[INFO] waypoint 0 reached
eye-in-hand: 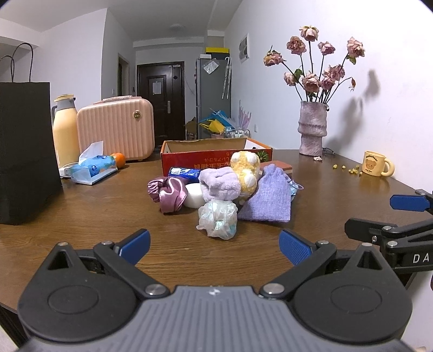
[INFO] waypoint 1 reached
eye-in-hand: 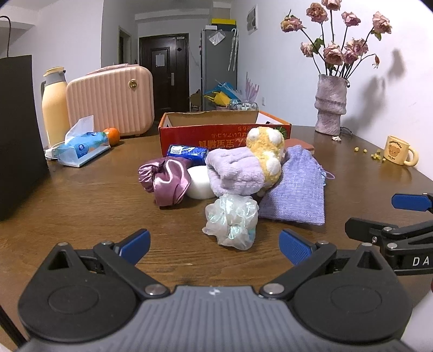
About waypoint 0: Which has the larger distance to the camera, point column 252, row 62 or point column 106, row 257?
Point column 252, row 62.
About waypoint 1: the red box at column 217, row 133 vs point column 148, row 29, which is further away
Point column 148, row 29.
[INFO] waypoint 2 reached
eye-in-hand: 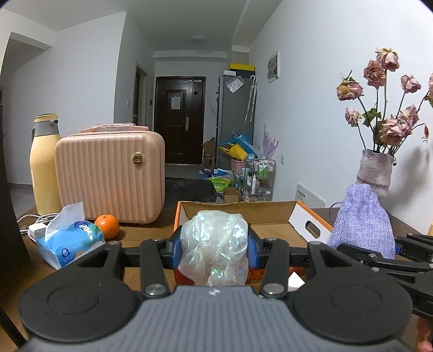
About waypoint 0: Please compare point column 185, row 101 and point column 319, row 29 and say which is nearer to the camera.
Point column 319, row 29.
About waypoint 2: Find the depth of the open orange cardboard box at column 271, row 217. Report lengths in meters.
0.540 metres.
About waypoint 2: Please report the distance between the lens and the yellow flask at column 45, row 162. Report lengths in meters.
0.427 metres.
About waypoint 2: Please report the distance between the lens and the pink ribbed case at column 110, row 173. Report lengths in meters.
0.443 metres.
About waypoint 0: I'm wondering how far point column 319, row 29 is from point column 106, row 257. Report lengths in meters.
1.347 metres.
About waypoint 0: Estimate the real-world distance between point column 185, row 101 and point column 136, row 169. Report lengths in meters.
4.503 metres.
